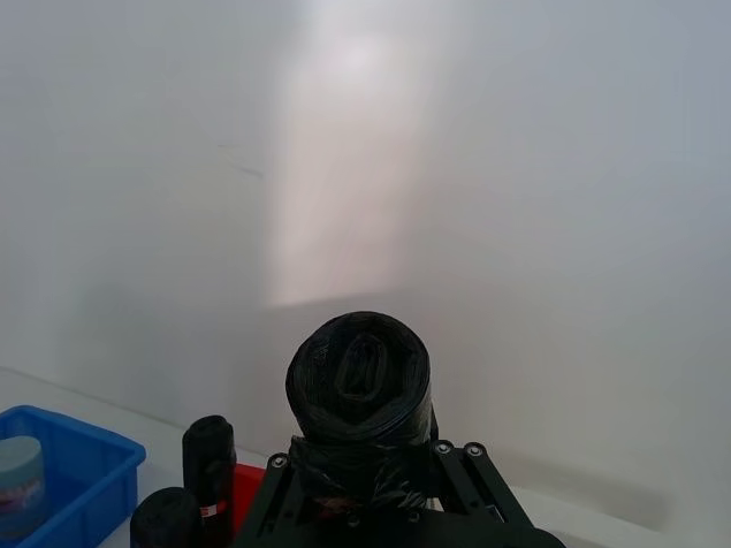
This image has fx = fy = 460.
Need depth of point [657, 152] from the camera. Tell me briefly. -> It's about 35.8 centimeters away.
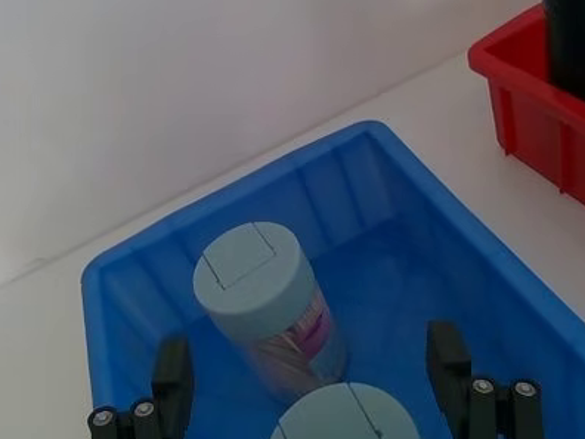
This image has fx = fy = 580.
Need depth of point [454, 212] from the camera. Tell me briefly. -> It's about 24.9 centimeters away.
